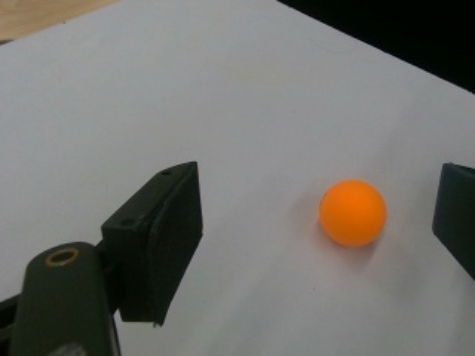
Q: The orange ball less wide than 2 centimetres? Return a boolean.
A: False
